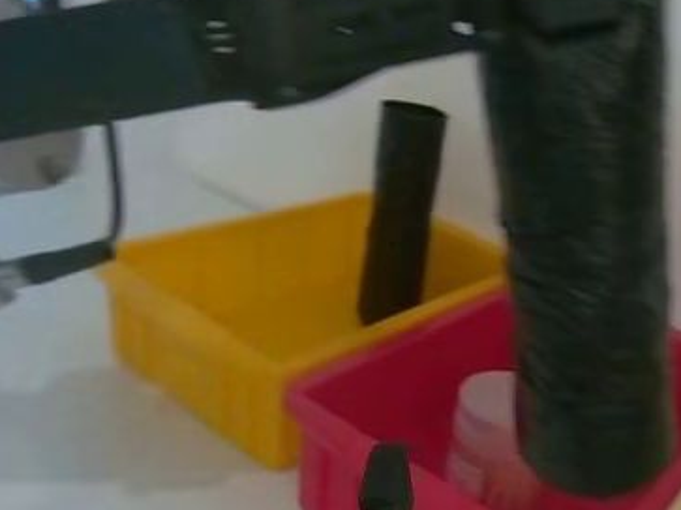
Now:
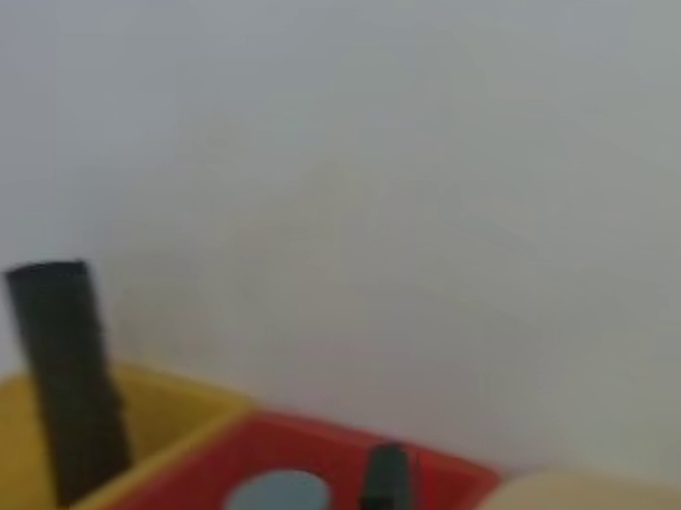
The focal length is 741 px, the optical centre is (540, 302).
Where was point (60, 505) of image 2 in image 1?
[361, 320]
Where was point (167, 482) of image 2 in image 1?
[478, 313]
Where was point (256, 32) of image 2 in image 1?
out of view
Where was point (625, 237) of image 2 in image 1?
out of view
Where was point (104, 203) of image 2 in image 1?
[439, 67]
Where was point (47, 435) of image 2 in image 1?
[368, 255]
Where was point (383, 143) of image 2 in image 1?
out of view
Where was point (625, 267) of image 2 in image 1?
out of view
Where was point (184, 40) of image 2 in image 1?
out of view
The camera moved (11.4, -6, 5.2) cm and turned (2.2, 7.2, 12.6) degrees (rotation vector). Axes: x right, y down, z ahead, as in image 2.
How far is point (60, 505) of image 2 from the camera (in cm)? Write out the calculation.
Same point in image 1: (361, 320)
Lens distortion: small
Without the rotation = (361, 320) rotated by (-2.2, -7.2, -12.6) degrees = (271, 400)
Parallax in x = 271 - 60 = 211 px
Pixels from centre = 271 - 540 = -269 px
Depth = (focal length * move right - pixels from centre * move ahead) / parallax = (741 * 11.4 - (-269) * 5.2) / 211 = (8447.4 - (-1398.8)) / 211 = 9846.2 / 211 = 46.7 cm
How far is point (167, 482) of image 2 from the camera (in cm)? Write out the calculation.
Same point in image 1: (478, 313)
Lens distortion: small
Without the rotation = (478, 313) rotated by (-2.2, -7.2, -12.6) degrees = (390, 366)
Parallax in x = 390 - 167 = 223 px
Pixels from centre = 390 - 540 = -150 px
Depth = (focal length * move right - pixels from centre * move ahead) / parallax = (741 * 11.4 - (-150) * 5.2) / 223 = (8447.4 - (-780)) / 223 = 9227.4 / 223 = 41.4 cm
